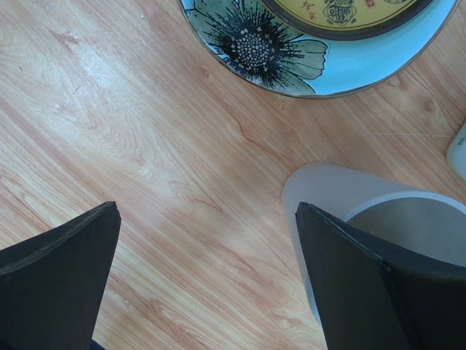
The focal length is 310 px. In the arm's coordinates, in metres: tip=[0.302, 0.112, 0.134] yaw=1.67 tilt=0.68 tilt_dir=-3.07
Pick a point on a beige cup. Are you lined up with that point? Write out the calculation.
Beige cup: pixel (356, 196)
Spot straight below the gripper: (207, 166)
Error right in the image ≈ 0.068 m
Error up in the image ≈ 0.007 m (measured in the arm's xy plane; from this camera angle, the point appears below the landing spot)
Image right, in the arm's axes = (cos(yaw), sin(yaw)) = (cos(1.67), sin(1.67)) = (-0.099, 0.995)
Image up, in the arm's axes = (-sin(yaw), cos(yaw)) = (-0.995, -0.099)
Move = error right * image right + error up * image up = 0.068 * (-0.099, 0.995) + 0.007 * (-0.995, -0.099) = (-0.014, 0.067) m
Target = tip + move = (0.302, 0.112) + (-0.014, 0.067) = (0.288, 0.179) m
Length of the move = sqrt((-0.014)^2 + 0.067^2) = 0.068 m
Lined up (within 0.02 m)? 0.068 >= 0.02, so no
